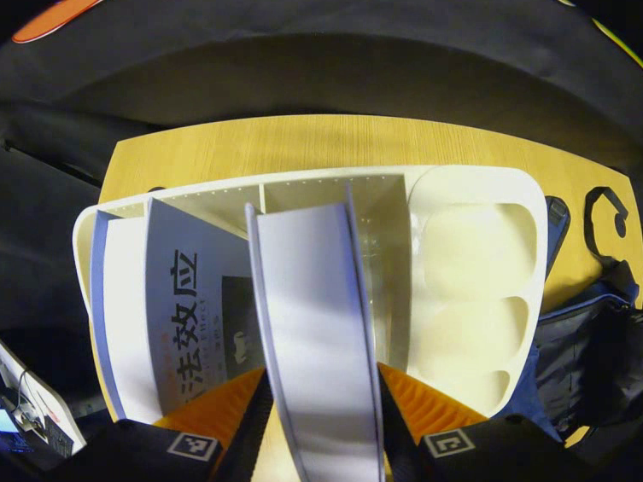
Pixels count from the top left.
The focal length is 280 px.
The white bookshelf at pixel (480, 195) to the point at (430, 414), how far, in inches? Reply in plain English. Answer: A straight line from the white bookshelf at pixel (480, 195) to the point at (430, 414) would be 5.0 inches long.
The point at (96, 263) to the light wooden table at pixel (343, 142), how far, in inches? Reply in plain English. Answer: A straight line from the point at (96, 263) to the light wooden table at pixel (343, 142) would be 12.3 inches long.
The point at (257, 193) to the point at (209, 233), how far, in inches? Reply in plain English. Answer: A straight line from the point at (257, 193) to the point at (209, 233) would be 1.5 inches long.
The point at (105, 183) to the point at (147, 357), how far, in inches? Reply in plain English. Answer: A straight line from the point at (105, 183) to the point at (147, 357) would be 17.1 inches long.
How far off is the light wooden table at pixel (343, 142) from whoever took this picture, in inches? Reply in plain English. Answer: Looking through the camera, the light wooden table at pixel (343, 142) is about 12.9 inches away.
